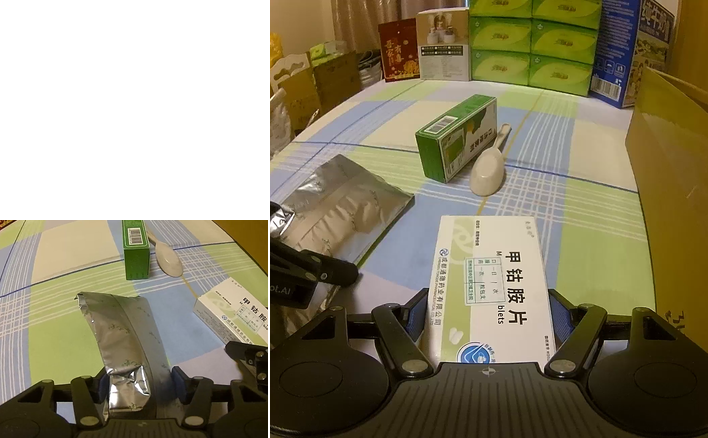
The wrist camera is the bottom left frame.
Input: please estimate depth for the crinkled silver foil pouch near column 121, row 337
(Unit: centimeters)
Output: Approx. 11.9 cm.
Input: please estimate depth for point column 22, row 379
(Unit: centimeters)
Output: Approx. 16.4 cm.
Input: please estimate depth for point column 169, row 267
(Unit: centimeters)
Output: Approx. 22.7 cm.
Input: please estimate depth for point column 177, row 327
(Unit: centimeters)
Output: Approx. 19.1 cm.
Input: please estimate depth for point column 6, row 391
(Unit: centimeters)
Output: Approx. 15.6 cm.
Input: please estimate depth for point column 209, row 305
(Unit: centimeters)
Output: Approx. 17.6 cm.
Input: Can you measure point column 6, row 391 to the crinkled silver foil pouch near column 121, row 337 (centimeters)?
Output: Approx. 15.5 cm.
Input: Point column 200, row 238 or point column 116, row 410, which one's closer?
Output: Point column 116, row 410.
